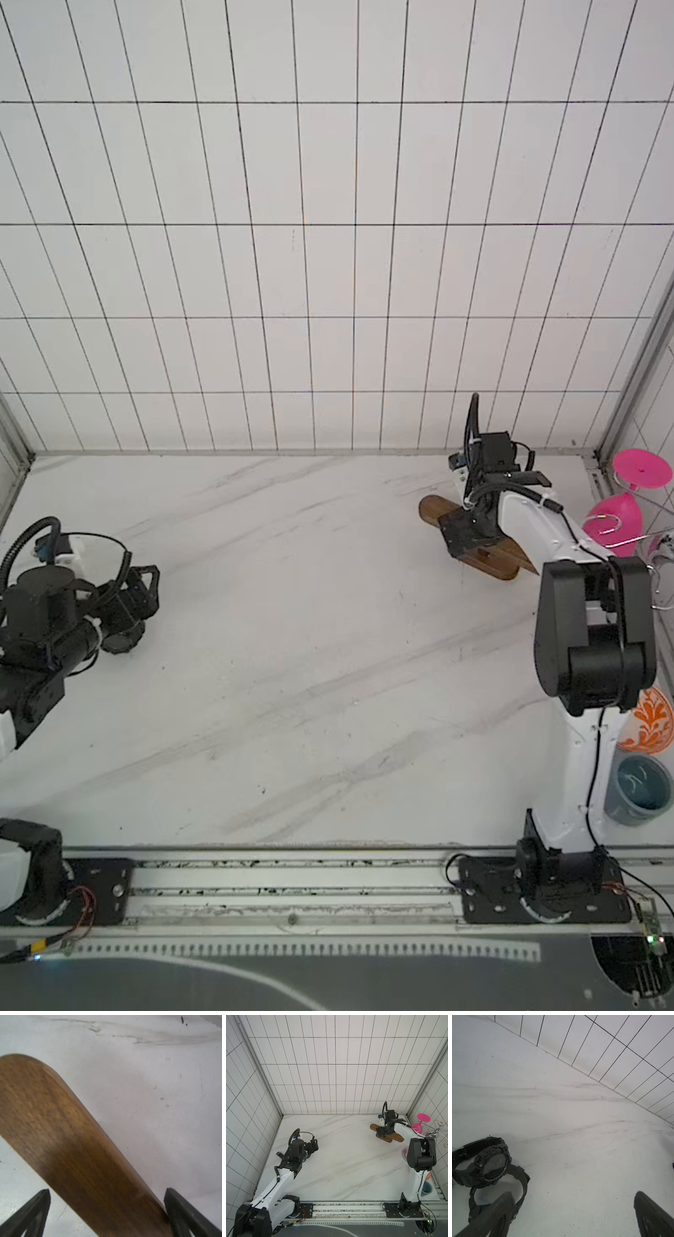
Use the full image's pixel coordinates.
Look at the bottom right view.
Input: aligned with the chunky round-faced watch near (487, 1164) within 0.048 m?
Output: no
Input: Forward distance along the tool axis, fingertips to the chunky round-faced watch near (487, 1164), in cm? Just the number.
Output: 5.9
